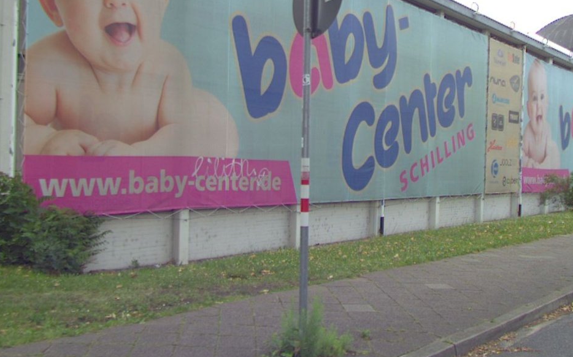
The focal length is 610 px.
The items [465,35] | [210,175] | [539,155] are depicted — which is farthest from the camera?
[539,155]

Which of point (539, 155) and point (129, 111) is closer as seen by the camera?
point (129, 111)

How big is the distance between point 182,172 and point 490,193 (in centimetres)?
1622

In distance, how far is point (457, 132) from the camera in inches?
857

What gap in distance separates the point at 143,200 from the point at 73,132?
192 centimetres

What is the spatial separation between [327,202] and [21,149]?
868cm

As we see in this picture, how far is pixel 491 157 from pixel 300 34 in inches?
479

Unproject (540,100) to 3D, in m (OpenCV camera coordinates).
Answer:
(11.56, -3.42, 28.15)

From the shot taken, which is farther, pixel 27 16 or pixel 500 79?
pixel 500 79

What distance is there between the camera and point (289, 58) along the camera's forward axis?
14.8 metres

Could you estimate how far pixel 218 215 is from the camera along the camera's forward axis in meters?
13.6

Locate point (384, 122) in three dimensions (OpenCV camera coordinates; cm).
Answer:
(289, -159, 1803)

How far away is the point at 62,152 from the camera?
10353 mm

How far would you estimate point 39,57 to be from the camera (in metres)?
9.97

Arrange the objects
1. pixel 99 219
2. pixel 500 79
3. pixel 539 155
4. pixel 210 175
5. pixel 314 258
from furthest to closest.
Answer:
pixel 539 155, pixel 500 79, pixel 210 175, pixel 99 219, pixel 314 258

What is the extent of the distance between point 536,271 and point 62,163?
7700 millimetres

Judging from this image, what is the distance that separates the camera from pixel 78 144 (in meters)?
10.6

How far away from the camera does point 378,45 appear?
17733mm

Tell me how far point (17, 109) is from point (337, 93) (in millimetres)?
8615

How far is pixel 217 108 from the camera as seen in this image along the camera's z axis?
1306 cm

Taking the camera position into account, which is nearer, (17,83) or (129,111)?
(17,83)

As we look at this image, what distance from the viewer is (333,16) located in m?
4.34

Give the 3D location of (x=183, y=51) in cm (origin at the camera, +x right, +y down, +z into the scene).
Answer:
(-210, -249, 1227)
